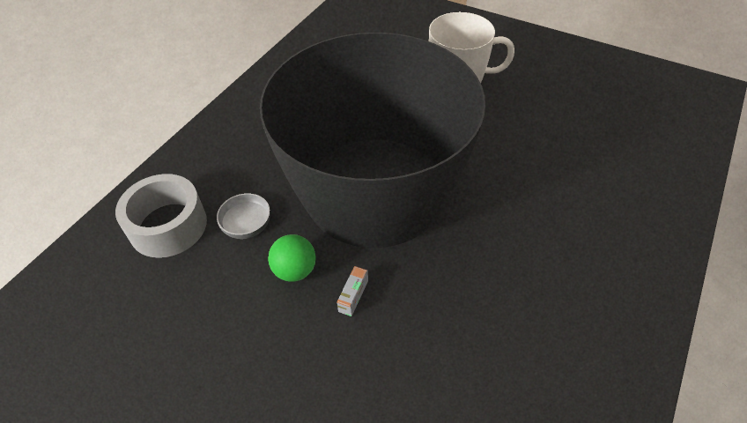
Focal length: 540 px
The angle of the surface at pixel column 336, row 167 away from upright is 90 deg.
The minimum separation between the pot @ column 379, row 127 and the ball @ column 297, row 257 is 2.9 cm.
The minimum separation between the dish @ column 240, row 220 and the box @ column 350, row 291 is 13.9 cm.
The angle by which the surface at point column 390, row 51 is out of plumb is 7 deg.
